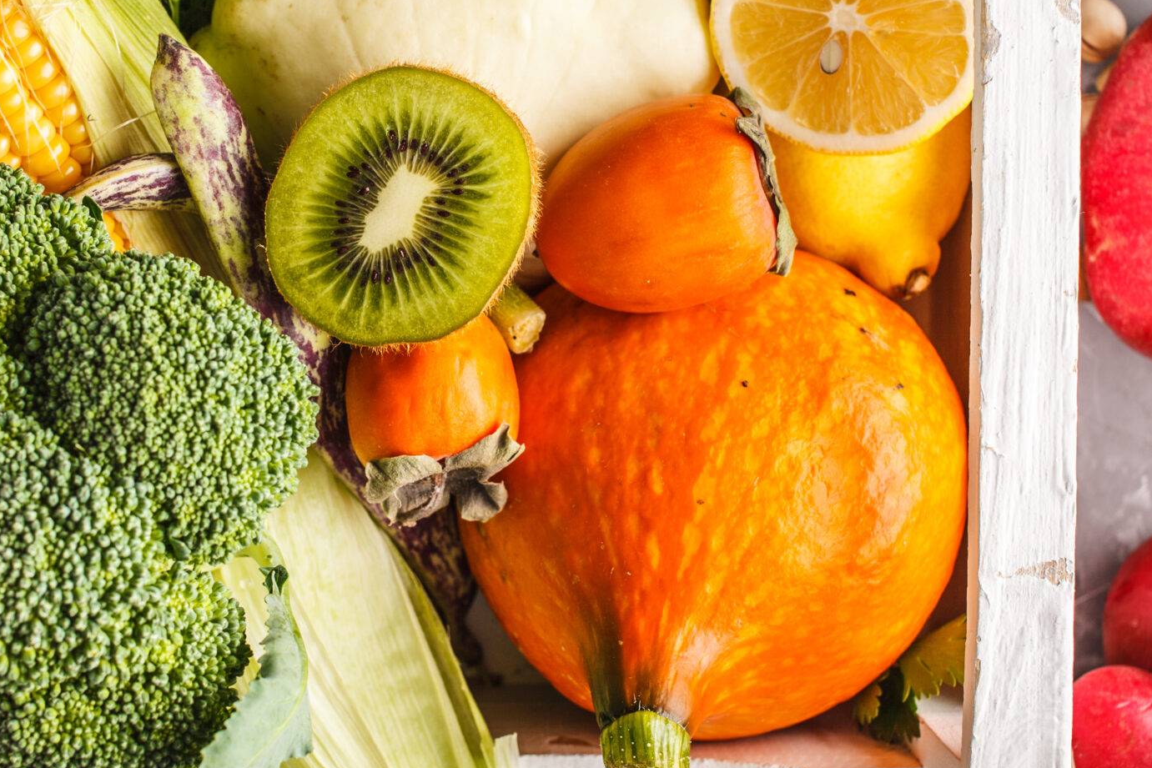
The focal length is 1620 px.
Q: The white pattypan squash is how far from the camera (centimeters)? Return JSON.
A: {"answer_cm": 38.1}
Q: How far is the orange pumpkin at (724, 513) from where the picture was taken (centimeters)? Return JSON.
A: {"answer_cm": 35.9}
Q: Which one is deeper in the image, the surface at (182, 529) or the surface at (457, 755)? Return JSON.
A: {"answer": "surface at (457, 755)"}
